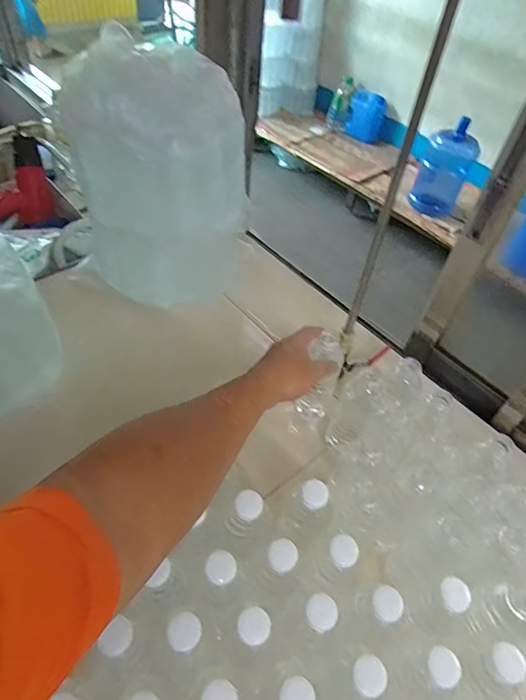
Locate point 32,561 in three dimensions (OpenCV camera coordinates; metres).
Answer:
(-0.116, 0.106, 0.230)

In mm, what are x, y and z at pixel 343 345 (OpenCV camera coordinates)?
(127, -7, 722)

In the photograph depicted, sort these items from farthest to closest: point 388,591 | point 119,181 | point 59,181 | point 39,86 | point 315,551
point 39,86
point 59,181
point 119,181
point 315,551
point 388,591

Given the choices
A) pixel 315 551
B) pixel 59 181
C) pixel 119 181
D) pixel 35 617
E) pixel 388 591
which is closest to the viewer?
pixel 35 617

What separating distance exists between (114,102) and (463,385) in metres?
0.68

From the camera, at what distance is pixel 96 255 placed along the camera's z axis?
34.12 inches

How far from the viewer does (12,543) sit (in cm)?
23.1

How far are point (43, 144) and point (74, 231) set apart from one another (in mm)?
414

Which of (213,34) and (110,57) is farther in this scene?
(213,34)

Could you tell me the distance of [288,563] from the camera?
41.8 cm

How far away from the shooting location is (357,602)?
45.9cm

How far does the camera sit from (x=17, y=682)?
20.4 cm

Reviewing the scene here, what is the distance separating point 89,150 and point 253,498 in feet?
1.63

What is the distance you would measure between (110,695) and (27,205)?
3.652 ft

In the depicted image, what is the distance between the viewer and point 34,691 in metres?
0.22

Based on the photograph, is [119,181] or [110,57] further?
[119,181]

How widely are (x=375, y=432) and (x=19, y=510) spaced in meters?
0.42

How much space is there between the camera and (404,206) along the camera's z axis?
2.57m

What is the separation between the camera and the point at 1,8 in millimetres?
1686

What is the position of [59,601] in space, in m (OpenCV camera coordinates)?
(-0.102, 0.127, 0.230)

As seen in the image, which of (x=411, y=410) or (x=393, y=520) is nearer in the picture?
(x=393, y=520)

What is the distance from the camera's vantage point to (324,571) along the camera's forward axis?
0.47 meters

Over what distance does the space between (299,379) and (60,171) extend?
116.6 centimetres
